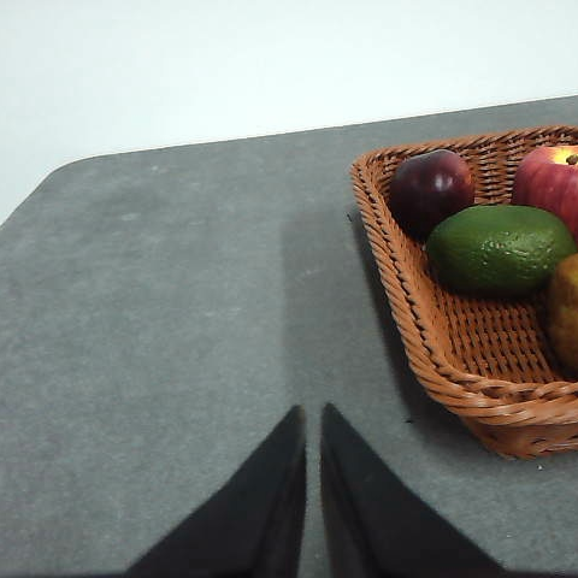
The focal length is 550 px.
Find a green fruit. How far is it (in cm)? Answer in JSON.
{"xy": [493, 249], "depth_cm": 31.1}
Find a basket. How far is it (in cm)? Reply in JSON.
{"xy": [479, 354], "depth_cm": 30.0}
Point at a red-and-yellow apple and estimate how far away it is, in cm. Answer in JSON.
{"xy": [576, 181], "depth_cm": 32.6}
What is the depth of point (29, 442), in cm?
29.2
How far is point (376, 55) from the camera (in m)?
0.66
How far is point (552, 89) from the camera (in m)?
0.70
